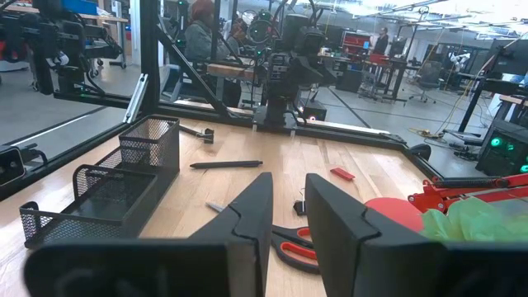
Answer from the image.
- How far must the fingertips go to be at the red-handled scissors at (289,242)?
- 24.7 centimetres
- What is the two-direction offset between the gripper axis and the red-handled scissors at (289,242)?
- 2.1 centimetres right, then 17.4 centimetres down
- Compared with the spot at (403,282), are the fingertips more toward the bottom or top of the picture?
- top
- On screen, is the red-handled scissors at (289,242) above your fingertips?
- no
